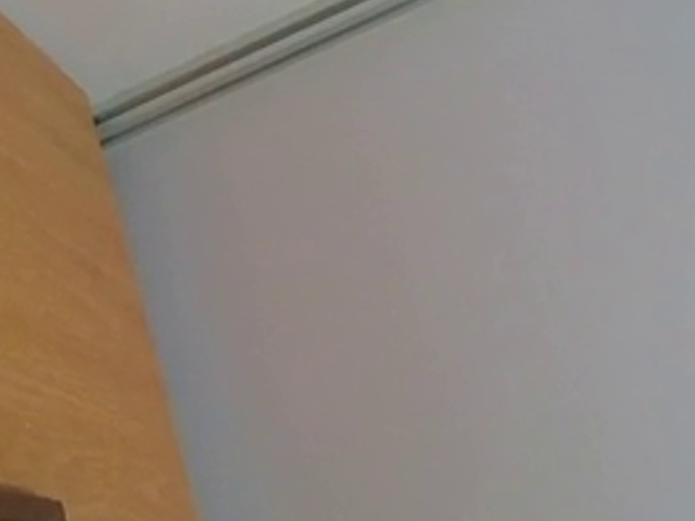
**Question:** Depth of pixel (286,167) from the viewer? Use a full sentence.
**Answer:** Pixel (286,167) has a depth from the camera of 33.9 in.

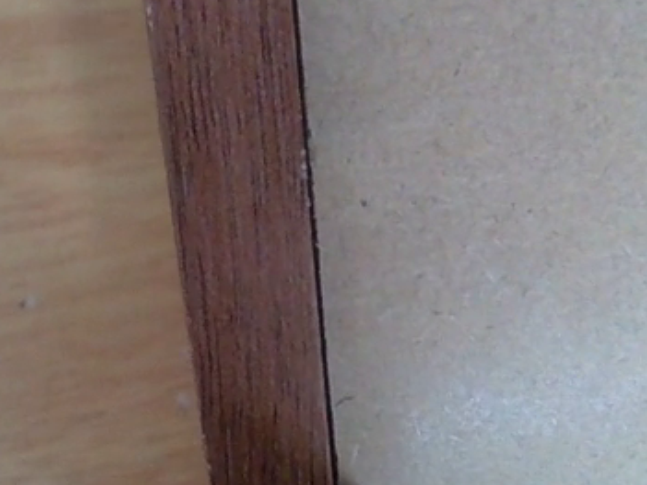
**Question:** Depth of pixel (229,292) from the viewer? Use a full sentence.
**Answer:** Pixel (229,292) has a depth from the camera of 3.3 in.

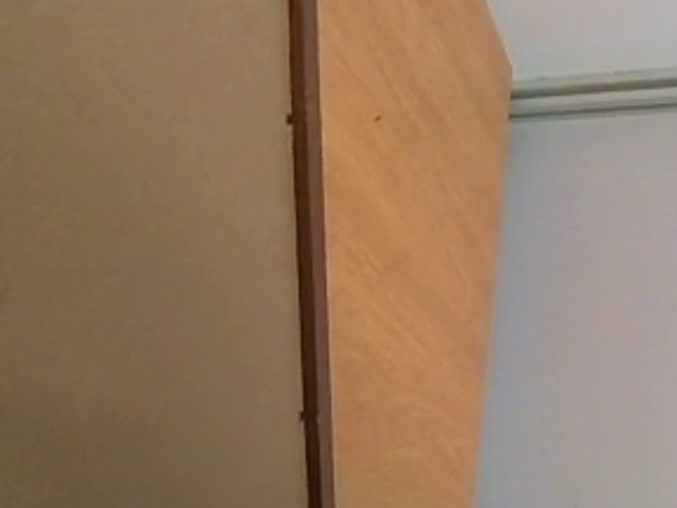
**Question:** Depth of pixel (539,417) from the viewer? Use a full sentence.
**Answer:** Pixel (539,417) has a depth from the camera of 30.1 in.

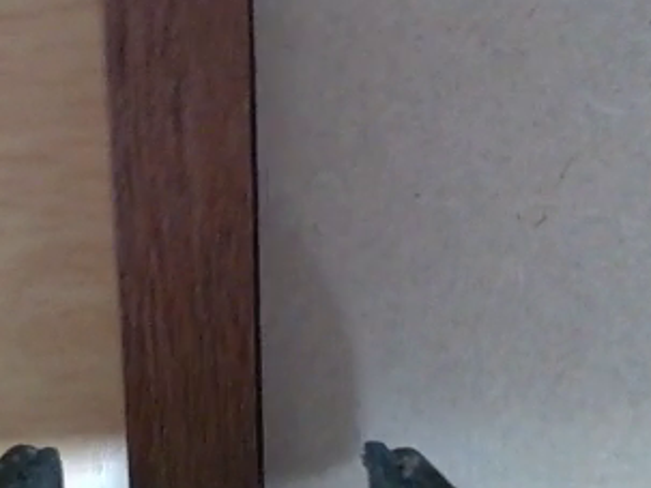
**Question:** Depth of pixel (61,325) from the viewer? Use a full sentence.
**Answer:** Pixel (61,325) has a depth from the camera of 4.1 in.

